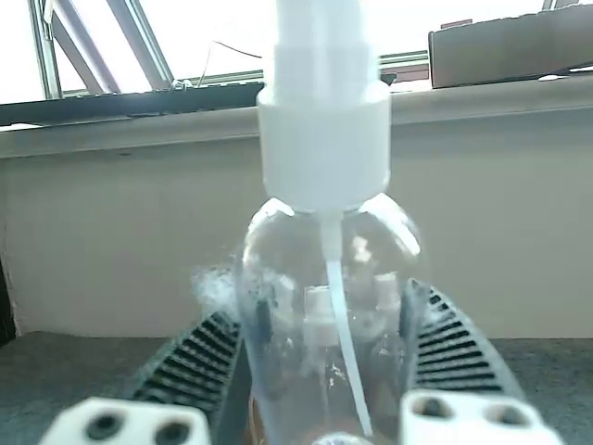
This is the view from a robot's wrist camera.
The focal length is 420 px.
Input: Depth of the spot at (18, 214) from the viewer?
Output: 533 mm from the camera.
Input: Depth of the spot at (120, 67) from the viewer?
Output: 925 mm from the camera.
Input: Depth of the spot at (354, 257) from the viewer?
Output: 83 mm from the camera.
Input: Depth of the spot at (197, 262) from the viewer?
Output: 499 mm from the camera.
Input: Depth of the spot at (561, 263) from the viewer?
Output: 422 mm from the camera.
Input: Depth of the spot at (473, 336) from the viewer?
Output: 90 mm from the camera.
